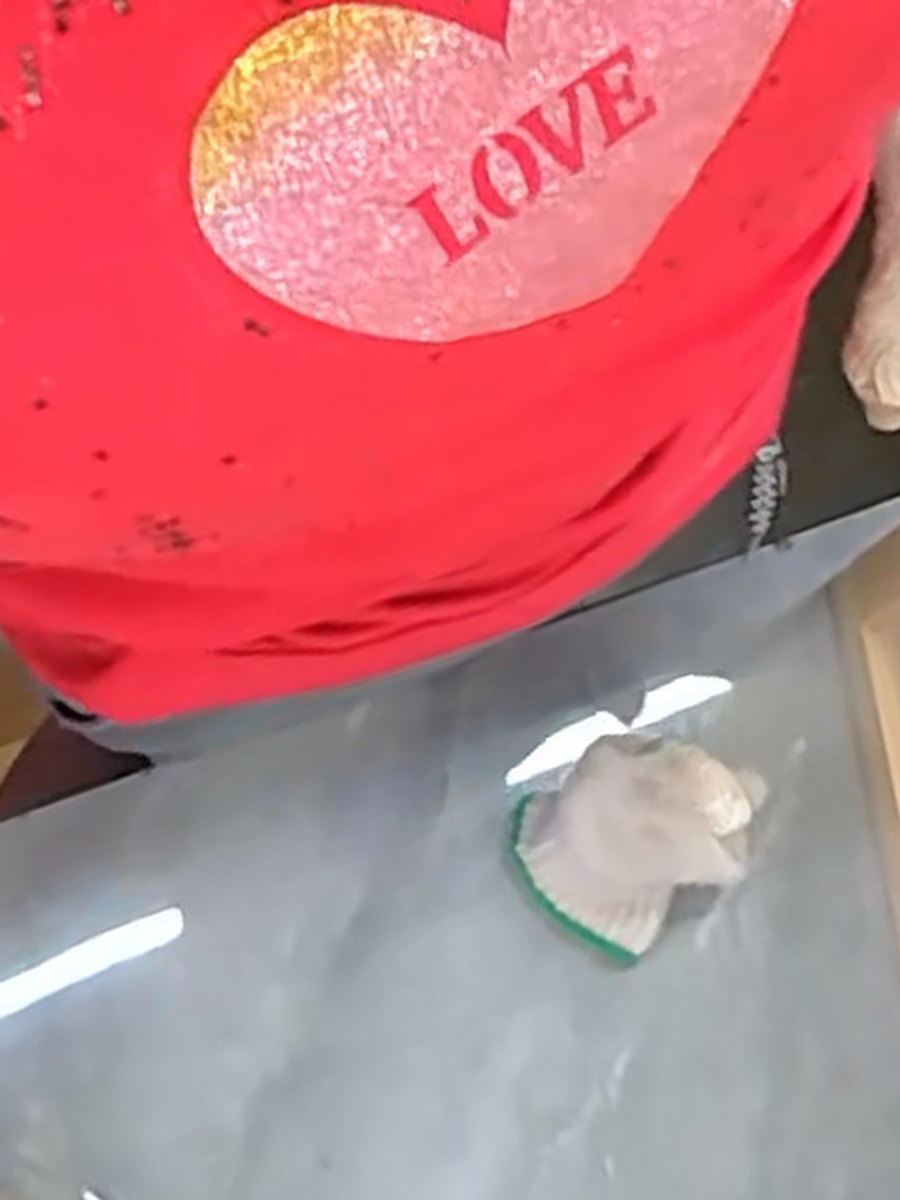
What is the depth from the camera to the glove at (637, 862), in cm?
50.6
